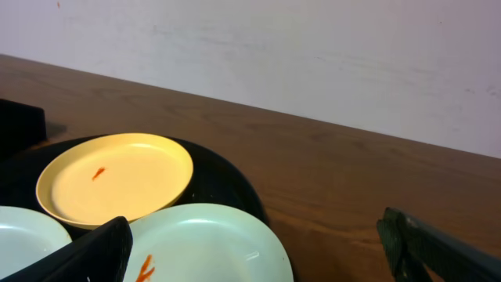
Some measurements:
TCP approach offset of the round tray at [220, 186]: 22.7 centimeters
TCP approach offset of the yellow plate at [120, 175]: 23.0 centimeters
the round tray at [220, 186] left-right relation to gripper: left
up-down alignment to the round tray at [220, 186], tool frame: down: 13.8 centimeters
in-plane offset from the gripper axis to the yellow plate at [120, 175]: left: 18.1 centimeters; down: 12.3 centimeters
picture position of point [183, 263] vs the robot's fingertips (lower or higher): lower
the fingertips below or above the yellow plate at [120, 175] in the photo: below
